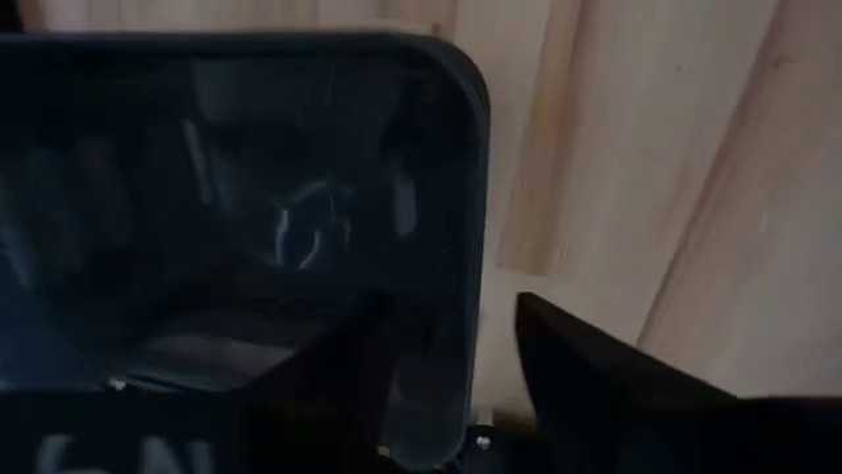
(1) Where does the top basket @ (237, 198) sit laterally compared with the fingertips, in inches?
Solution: 4 in to the left
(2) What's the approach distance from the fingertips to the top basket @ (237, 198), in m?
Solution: 0.11 m
